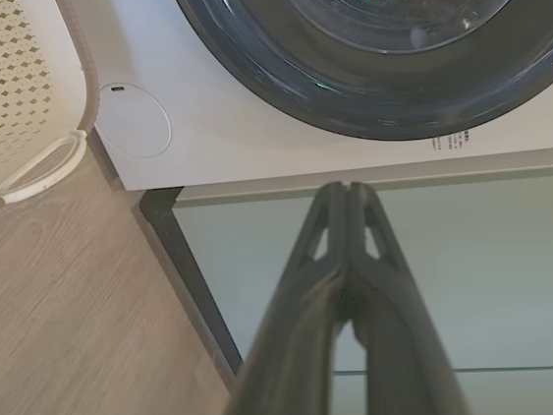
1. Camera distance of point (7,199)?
~43.1 centimeters.
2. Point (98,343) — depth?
~74.6 centimeters.
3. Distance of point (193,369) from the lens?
~99.3 centimeters.
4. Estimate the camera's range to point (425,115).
~51.4 centimeters.
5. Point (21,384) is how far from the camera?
~62.5 centimeters.
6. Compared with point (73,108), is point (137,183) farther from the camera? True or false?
True.
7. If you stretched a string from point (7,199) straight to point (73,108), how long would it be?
~13.0 centimeters.
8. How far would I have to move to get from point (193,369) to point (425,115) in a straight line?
~69.9 centimeters.
